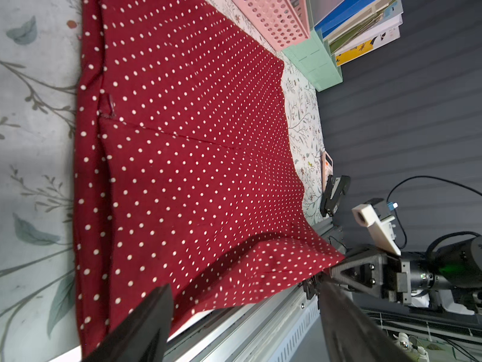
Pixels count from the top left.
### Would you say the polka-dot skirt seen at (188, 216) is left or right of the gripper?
left

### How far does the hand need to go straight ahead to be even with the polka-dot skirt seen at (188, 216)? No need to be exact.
~11 cm

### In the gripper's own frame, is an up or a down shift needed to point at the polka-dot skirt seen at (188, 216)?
down

